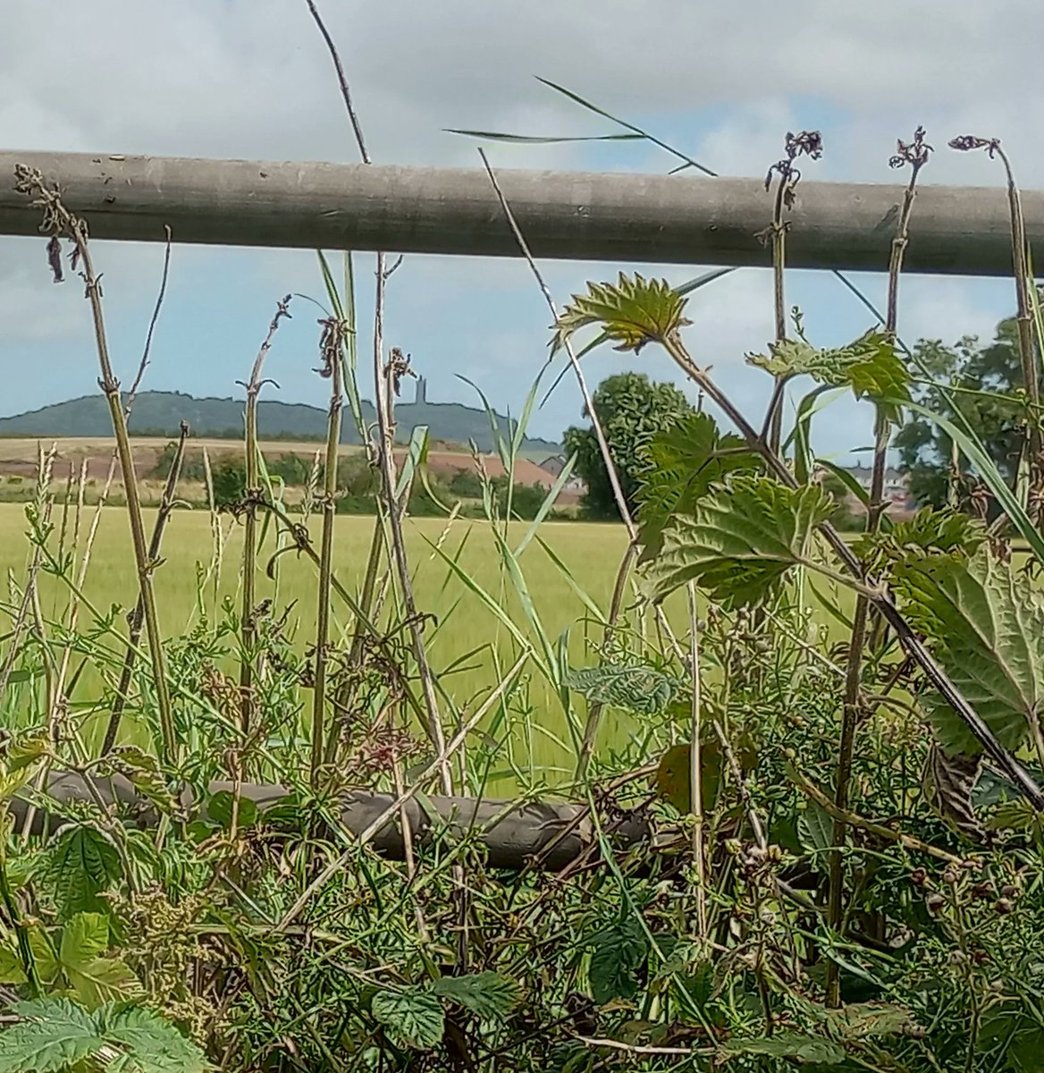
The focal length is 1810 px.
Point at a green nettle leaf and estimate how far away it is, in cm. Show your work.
Position in the image: (737, 540)
Endpoints: (643, 587), (829, 497)
Apparent span = sqrt((829 - 643)^2 + (587 - 497)^2) = 207 px
Physical span ≈ 9.5 cm
Distance = focal length * physical span / apparent span = 1810 * 9.5 / 207 = 83.1 cm
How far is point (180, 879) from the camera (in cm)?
101.2
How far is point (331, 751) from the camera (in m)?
1.132
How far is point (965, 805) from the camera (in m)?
0.890
